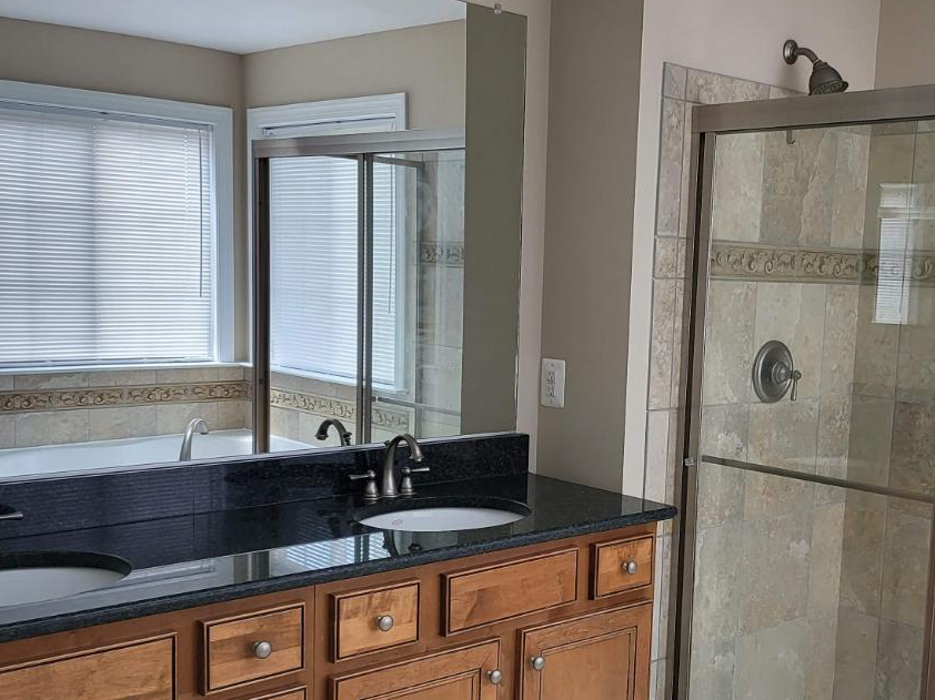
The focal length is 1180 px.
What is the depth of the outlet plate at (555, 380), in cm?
309.1
